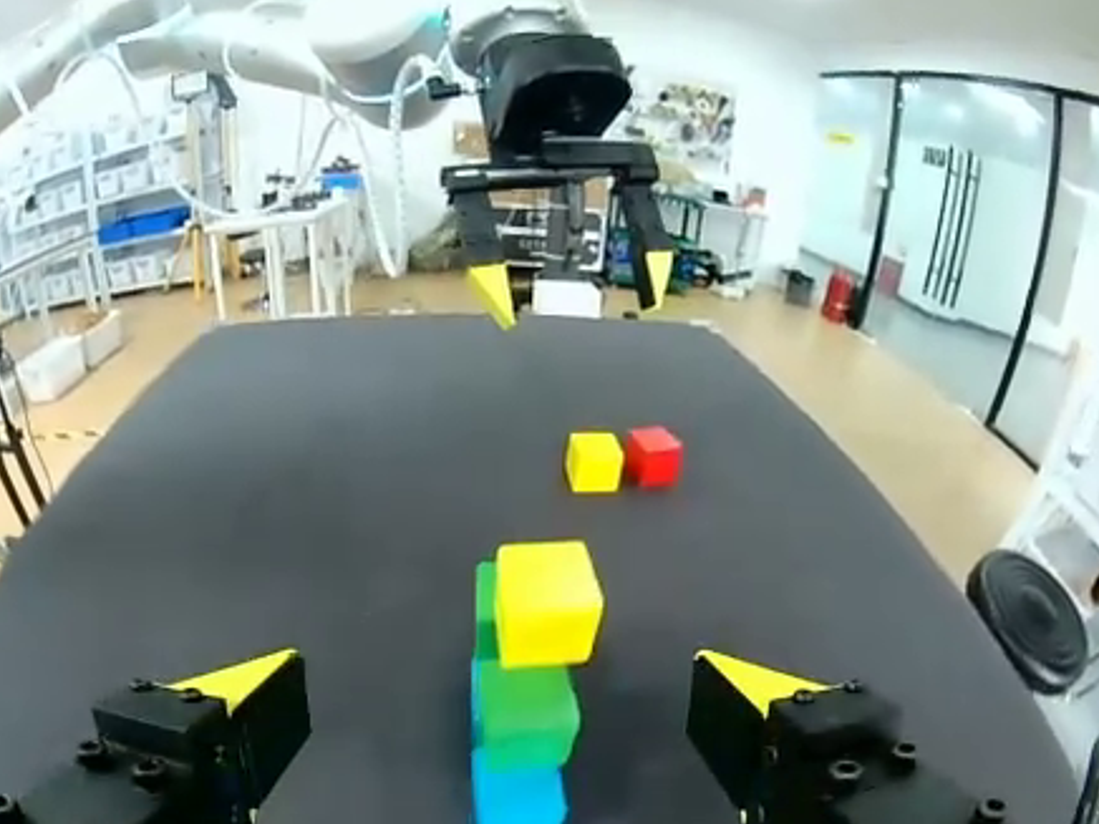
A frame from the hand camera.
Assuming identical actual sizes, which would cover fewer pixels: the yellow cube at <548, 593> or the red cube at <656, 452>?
the red cube
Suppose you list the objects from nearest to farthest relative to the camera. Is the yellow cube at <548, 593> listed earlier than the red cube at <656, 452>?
yes
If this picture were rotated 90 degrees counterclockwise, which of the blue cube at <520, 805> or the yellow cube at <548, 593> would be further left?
the yellow cube
